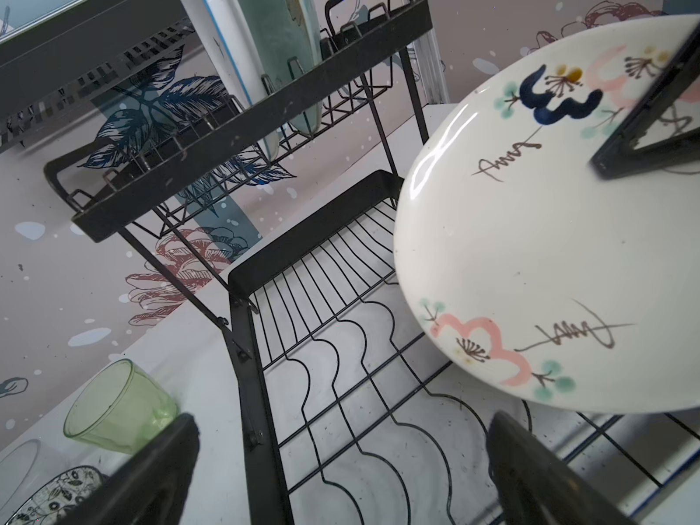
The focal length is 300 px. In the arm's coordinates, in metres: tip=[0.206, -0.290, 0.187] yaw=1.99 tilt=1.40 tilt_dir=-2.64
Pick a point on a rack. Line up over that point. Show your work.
Rack: pixel (257, 409)
Where the gripper would land: below the picture
Error right in the picture ≈ -0.140 m
Error up in the picture ≈ 0.095 m
Picture right, in the arm's axes = (cos(yaw), sin(yaw)) = (cos(1.99), sin(1.99)) = (-0.407, 0.913)
Picture up, in the arm's axes = (-sin(yaw), cos(yaw)) = (-0.913, -0.407)
Move = error right · picture right + error up · picture up = -0.140 · (-0.407, 0.913) + 0.095 · (-0.913, -0.407) = (-0.030, -0.166) m
Goal = tip + move = (0.206, -0.290) + (-0.030, -0.166) = (0.176, -0.456) m
Distance to move = √((-0.030)² + (-0.166)²) = 0.169 m
Lined up to begin with (within 0.02 m)? 0.169 ≥ 0.02, so no
